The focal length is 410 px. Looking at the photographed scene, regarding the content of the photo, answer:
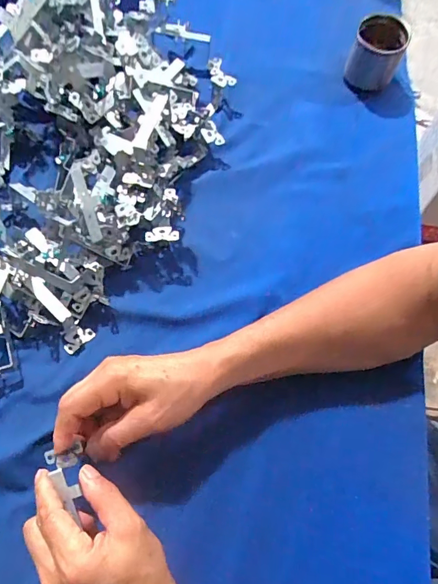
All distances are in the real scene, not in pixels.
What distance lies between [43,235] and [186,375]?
0.216 metres

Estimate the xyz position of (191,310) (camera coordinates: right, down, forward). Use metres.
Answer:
(-0.032, 0.030, 0.429)

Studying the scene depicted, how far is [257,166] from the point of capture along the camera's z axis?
1.756 ft

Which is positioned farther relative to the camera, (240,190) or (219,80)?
(219,80)

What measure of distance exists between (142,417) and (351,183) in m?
0.387

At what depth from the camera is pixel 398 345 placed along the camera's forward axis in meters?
0.393

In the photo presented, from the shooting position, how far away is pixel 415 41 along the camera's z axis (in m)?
1.917

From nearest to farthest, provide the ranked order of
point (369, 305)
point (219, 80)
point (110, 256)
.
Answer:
point (369, 305), point (110, 256), point (219, 80)

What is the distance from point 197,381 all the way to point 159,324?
4.42 inches

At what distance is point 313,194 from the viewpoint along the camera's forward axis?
0.532m

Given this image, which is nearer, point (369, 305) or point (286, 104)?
point (369, 305)

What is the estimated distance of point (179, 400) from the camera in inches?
12.18

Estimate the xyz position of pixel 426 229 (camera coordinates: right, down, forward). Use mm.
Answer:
(555, -126, 1266)

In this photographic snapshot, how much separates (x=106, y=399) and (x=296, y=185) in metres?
0.353

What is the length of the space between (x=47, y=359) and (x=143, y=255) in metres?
0.153

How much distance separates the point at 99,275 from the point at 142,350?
0.083 m

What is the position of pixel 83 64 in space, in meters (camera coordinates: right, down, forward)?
(-0.153, -0.224, 0.506)

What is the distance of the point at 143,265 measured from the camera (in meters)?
0.455

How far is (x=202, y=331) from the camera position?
1.389ft

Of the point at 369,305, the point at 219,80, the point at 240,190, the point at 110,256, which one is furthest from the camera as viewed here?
the point at 219,80

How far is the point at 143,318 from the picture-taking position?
0.417 meters

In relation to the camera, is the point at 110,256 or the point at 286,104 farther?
the point at 286,104

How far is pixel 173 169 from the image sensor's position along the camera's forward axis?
49.6 centimetres
